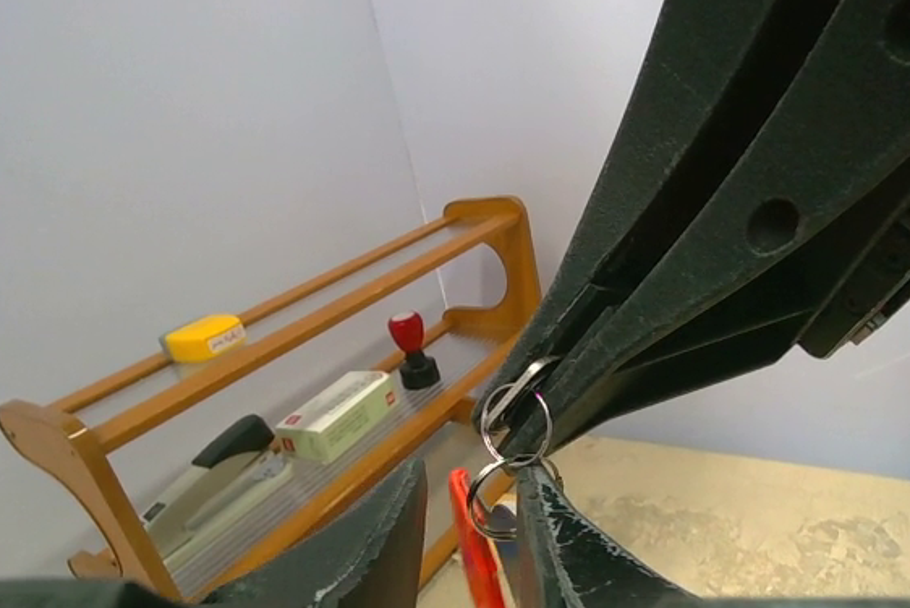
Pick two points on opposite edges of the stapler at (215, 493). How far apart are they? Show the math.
Physical size ≈ 5.6 cm
Edge pixels: (191, 465), (237, 520)
Size in the image = √((237 − 191)² + (520 − 465)²) = 72 px
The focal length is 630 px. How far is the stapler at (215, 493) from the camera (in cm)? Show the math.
Distance = focal length × physical size / size in the image = 630 × 5.6 / 72 = 49.0 cm
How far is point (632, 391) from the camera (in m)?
0.154
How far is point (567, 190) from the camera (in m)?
0.716
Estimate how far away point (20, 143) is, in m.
0.475
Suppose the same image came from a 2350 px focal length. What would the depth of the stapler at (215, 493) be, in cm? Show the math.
Distance = focal length × physical size / size in the image = 2350 × 5.6 / 72 = 182.8 cm
